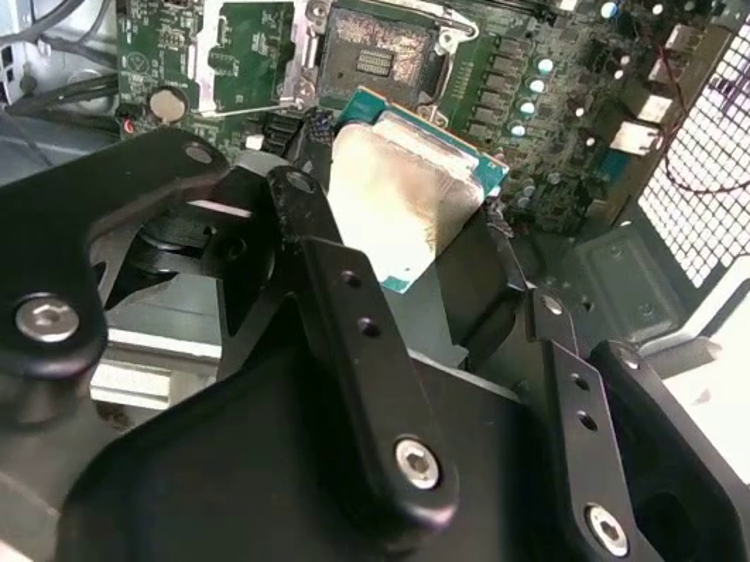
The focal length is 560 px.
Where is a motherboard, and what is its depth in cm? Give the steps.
Pixel: (500, 10)
Opposite edges: (120, 59), (651, 59)
Apparent size = 651 - 120 = 531 px
True size ~ 29.5 cm
Distance from the camera = focal length * true size / apparent size = 560 * 29.5 / 531 = 31.1 cm
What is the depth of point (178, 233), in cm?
10.2
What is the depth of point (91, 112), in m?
0.354
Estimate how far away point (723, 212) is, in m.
0.253
